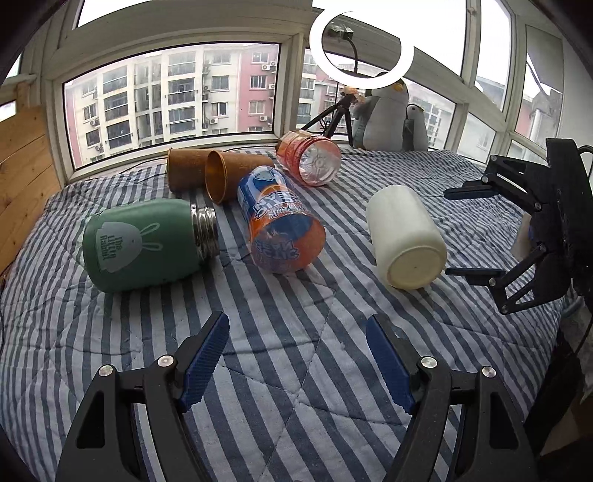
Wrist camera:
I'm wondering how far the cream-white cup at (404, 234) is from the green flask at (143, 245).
About 8 in.
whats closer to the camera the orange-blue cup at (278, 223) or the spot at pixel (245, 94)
The orange-blue cup at (278, 223).
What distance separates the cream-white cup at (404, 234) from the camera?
About 7 in.
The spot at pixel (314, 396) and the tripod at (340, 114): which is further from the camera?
The tripod at (340, 114).
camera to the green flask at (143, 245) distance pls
About 6 in.
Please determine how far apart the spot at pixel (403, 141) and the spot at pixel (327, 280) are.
About 29 in.
